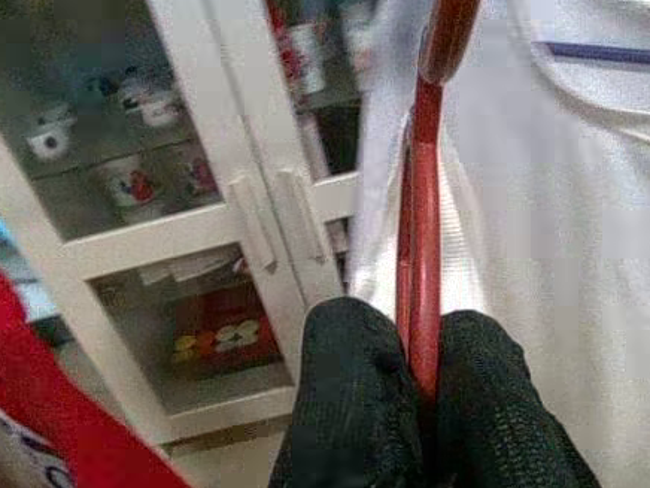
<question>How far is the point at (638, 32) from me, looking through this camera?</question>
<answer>24.7 centimetres</answer>
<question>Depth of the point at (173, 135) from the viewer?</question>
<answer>79.4 centimetres</answer>
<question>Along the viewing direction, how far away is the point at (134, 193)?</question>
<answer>86.2 centimetres</answer>
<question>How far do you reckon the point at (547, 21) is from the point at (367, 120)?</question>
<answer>12.8 centimetres</answer>
